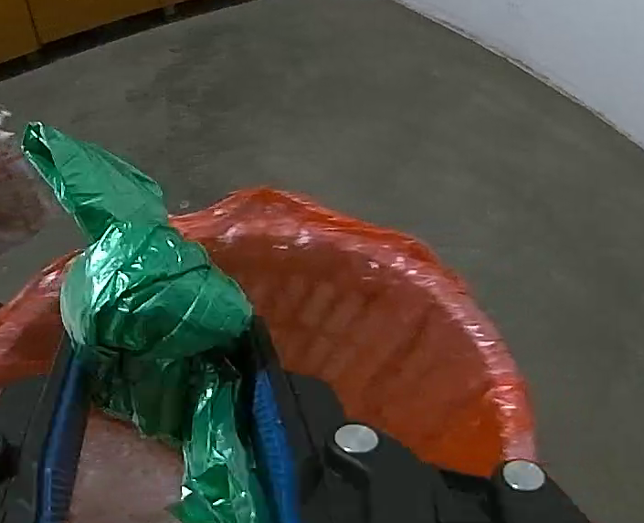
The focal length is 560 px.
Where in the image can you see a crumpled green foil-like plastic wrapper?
(152, 303)

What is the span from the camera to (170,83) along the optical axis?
1438mm

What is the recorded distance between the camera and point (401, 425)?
0.350m

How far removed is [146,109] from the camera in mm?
1360

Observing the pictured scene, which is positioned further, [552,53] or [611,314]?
[552,53]

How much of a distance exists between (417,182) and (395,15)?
0.851 m

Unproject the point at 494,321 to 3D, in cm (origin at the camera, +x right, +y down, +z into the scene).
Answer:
(29.1, 10.3, 90.9)

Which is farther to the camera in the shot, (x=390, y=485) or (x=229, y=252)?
(x=229, y=252)

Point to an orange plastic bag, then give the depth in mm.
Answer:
[462,321], 287 mm

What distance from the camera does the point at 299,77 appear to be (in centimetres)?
145.1

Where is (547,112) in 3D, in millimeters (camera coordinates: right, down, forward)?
(599, -352, 1339)

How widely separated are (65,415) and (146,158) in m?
1.214

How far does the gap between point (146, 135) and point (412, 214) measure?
65.5 centimetres

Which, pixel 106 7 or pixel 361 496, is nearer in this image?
pixel 361 496

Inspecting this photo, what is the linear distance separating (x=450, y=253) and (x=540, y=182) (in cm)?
31.2

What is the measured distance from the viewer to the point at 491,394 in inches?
10.20

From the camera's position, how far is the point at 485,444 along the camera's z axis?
252 mm

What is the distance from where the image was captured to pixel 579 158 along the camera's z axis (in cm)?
120.6

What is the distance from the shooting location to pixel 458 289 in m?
0.300
